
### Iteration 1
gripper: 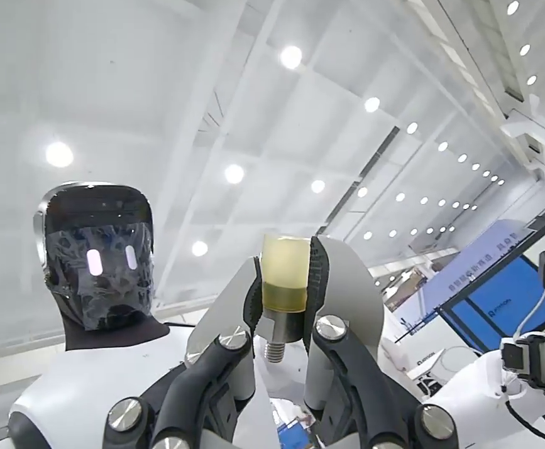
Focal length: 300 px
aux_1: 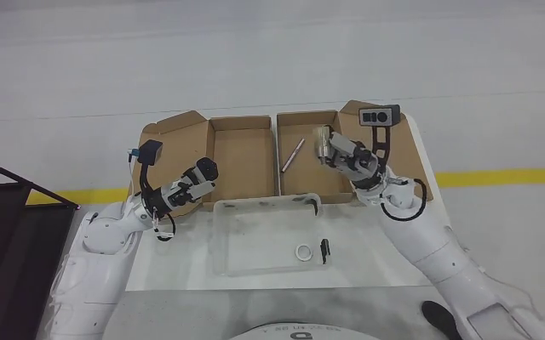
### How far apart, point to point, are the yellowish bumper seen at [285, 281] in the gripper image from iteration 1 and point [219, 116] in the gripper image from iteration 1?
347 cm

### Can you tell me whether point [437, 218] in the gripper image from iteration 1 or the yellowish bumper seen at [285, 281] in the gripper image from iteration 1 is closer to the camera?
the yellowish bumper seen at [285, 281] in the gripper image from iteration 1


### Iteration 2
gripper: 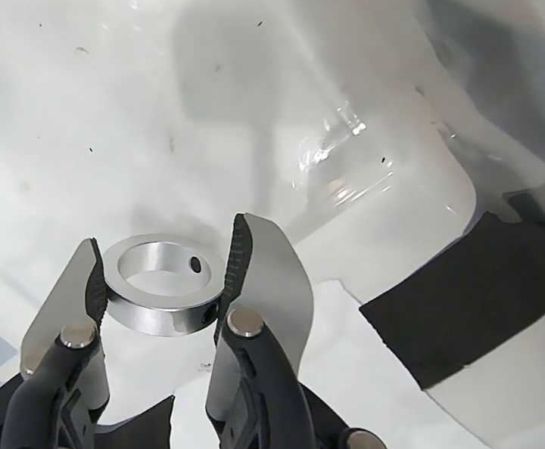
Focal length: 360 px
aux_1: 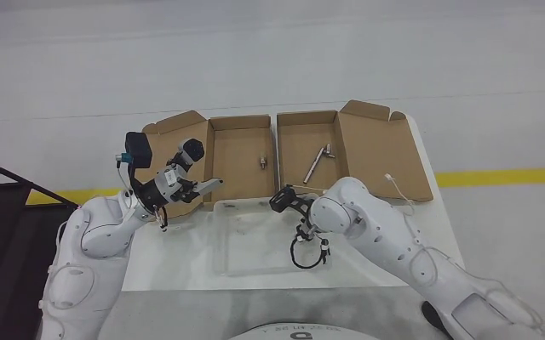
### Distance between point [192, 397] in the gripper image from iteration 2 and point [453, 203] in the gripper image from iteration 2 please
17 cm

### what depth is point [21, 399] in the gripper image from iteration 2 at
6 cm

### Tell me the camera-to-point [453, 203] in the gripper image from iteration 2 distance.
16 cm

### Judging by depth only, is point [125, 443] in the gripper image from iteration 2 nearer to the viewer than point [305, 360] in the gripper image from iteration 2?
yes

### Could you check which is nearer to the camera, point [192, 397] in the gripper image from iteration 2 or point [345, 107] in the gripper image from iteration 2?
point [345, 107] in the gripper image from iteration 2

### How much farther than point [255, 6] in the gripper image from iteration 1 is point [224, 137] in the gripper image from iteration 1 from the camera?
57 cm

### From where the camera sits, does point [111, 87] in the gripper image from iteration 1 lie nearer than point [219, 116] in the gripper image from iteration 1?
yes

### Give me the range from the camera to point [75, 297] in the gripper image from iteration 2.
9 cm

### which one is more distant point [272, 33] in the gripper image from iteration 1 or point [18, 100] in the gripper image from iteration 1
point [272, 33] in the gripper image from iteration 1

